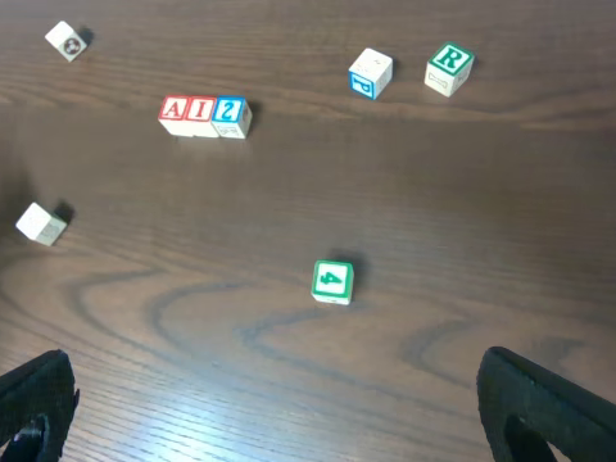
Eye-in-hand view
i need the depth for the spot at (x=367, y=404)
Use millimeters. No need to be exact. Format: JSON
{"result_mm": 336}

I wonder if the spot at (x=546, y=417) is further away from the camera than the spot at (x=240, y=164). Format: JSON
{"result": false}

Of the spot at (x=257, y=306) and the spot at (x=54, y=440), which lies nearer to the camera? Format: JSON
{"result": "spot at (x=54, y=440)"}

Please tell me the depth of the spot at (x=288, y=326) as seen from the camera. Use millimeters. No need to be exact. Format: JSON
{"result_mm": 364}

